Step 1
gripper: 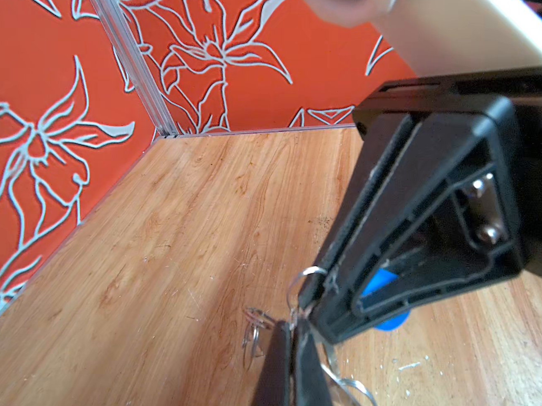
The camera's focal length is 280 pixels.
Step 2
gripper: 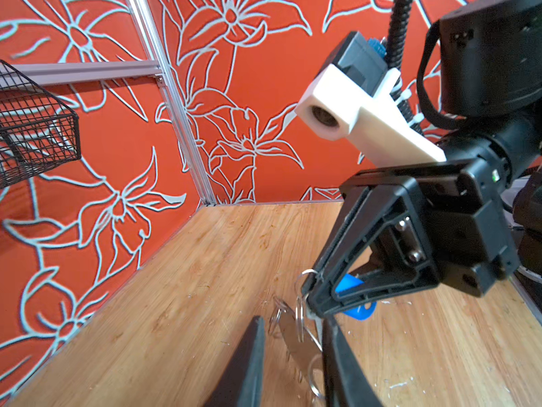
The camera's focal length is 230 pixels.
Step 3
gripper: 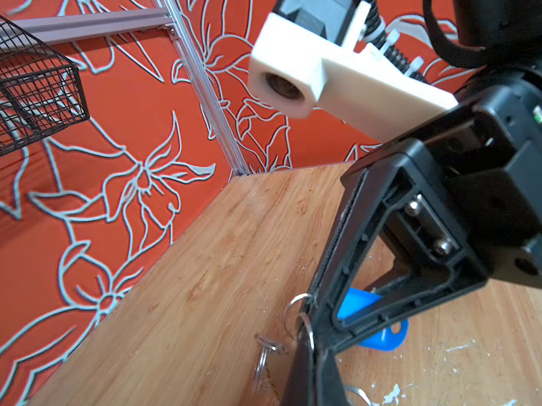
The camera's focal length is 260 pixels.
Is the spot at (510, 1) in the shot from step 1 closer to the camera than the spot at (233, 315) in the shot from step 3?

yes

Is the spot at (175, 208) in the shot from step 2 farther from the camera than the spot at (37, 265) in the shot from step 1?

yes

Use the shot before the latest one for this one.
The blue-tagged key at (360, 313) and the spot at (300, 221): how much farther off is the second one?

17.1 inches

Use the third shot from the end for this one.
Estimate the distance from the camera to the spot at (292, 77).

23.5 inches

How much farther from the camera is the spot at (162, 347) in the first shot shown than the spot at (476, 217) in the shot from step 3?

9.7 inches

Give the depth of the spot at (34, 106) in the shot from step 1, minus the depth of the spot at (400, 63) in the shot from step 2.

14.0 inches

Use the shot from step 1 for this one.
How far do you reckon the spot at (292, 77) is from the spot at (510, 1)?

22.3 inches

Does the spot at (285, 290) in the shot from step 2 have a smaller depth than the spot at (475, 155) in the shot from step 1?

no

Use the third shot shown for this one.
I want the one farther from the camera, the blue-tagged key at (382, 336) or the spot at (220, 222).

the spot at (220, 222)

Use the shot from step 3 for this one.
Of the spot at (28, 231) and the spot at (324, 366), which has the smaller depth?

the spot at (324, 366)

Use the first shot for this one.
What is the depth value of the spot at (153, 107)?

28.2 inches

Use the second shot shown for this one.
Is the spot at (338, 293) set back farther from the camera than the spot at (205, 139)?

no

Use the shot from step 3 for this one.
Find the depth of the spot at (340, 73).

4.2 inches

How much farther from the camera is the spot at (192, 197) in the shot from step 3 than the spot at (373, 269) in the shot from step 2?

21.9 inches

